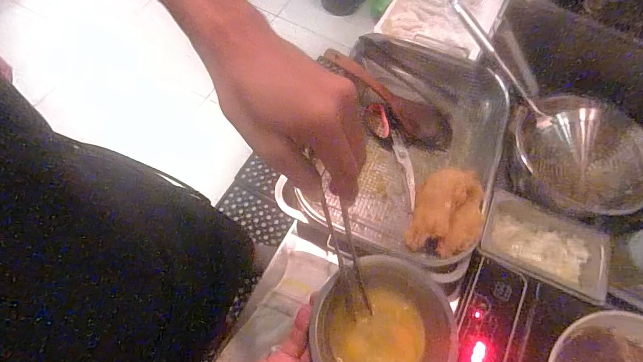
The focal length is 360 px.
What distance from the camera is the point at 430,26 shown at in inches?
29.08

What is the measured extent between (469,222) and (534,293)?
5.34 inches

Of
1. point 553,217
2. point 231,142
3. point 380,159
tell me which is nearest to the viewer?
point 231,142

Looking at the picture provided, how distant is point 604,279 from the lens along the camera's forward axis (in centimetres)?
48.7

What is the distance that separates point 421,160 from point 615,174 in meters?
0.266

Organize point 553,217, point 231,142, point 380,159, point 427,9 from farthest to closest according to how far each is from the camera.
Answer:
point 427,9, point 380,159, point 553,217, point 231,142

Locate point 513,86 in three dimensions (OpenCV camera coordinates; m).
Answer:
(0.327, -0.161, 0.608)

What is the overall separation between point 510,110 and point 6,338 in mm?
708

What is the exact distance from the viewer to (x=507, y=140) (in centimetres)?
60.0

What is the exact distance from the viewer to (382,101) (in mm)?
648

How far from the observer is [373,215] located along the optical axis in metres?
0.562

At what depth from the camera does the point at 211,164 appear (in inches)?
18.43

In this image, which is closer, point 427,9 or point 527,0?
point 527,0

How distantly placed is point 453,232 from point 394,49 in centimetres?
35.9

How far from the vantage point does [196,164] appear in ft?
1.520

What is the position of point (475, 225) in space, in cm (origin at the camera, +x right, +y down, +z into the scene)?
(21.0, 6.0, 48.7)

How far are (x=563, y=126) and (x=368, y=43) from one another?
0.345m

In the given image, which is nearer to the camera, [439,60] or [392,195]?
[392,195]

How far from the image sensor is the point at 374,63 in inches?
25.87

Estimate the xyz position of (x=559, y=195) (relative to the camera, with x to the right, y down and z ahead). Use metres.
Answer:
(0.343, 0.020, 0.513)

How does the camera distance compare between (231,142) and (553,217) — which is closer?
(231,142)

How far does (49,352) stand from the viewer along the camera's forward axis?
29.0 centimetres
